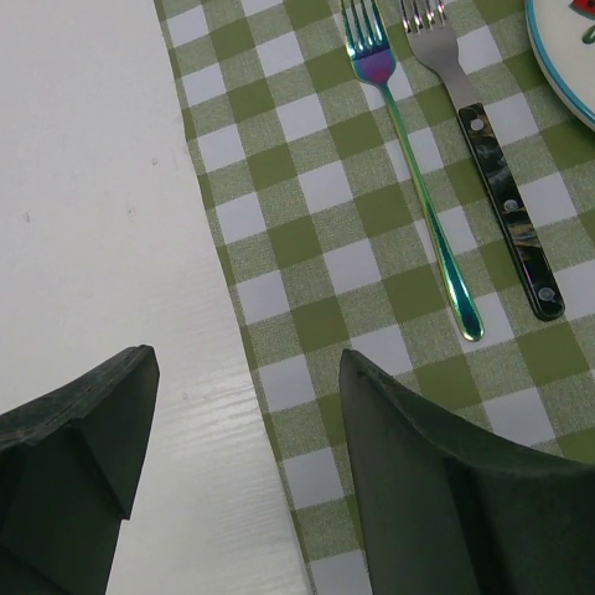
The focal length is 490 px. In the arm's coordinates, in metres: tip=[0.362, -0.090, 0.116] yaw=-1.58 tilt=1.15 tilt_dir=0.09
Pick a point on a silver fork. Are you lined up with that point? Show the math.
Silver fork: at (433, 37)
Going straight down, the gripper lands at: (298, 382)
Offset right in the picture ≈ 0.081 m
Offset up in the picture ≈ 0.191 m
Picture right, in the arm's axes = (cos(yaw), sin(yaw)) = (cos(-1.58), sin(-1.58)) = (-0.009, -1.000)
Picture up, in the arm's axes = (-sin(yaw), cos(yaw)) = (1.000, -0.009)
Move = offset right × picture right + offset up × picture up = 0.081 × (-0.009, -1.000) + 0.191 × (1.000, -0.009) = (0.190, -0.083) m
Goal = tip + move = (0.362, -0.090) + (0.190, -0.083) = (0.552, -0.173) m
Length of the move = √(0.190² + (-0.083)²) = 0.207 m
Lined up (within 0.02 m)? 0.207 ≥ 0.02, so no
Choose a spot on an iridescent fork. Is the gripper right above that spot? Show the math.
Iridescent fork: at (370, 50)
Going straight down, the gripper lands at: (298, 382)
Offset right in the picture ≈ 0.046 m
Offset up in the picture ≈ 0.188 m
Picture right, in the arm's axes = (cos(yaw), sin(yaw)) = (cos(-1.58), sin(-1.58)) = (-0.009, -1.000)
Picture up, in the arm's axes = (-sin(yaw), cos(yaw)) = (1.000, -0.009)
Move = offset right × picture right + offset up × picture up = 0.046 × (-0.009, -1.000) + 0.188 × (1.000, -0.009) = (0.188, -0.048) m
Goal = tip + move = (0.362, -0.090) + (0.188, -0.048) = (0.550, -0.138) m
Length of the move = √(0.188² + (-0.048)²) = 0.194 m
Lined up (within 0.02 m)? 0.194 ≥ 0.02, so no
